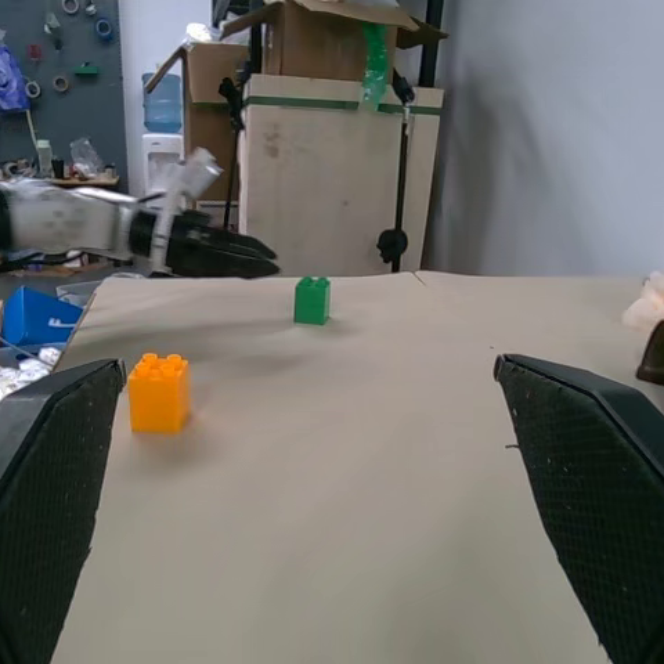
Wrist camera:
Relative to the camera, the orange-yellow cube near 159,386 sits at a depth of 332 millimetres.
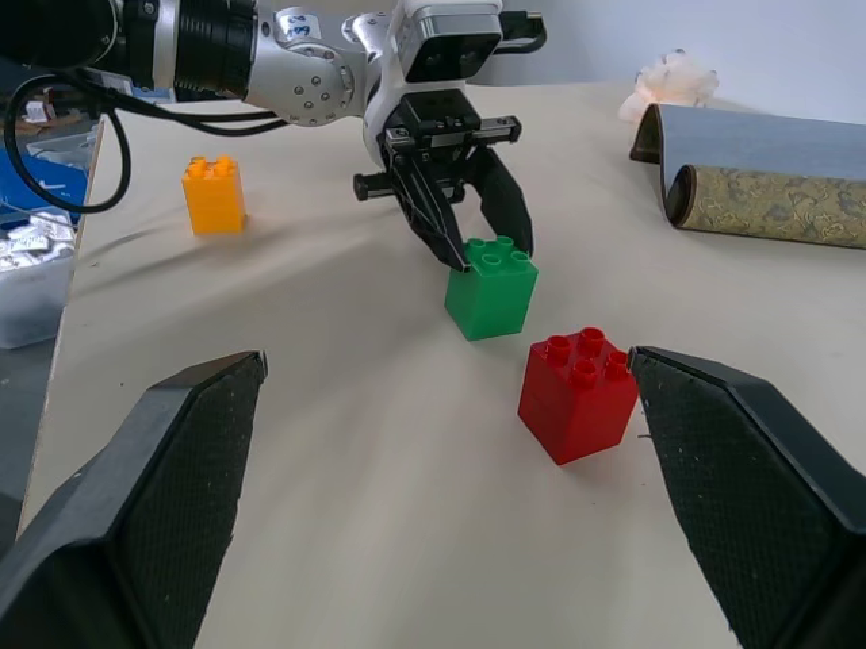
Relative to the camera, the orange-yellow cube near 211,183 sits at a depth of 331 millimetres.
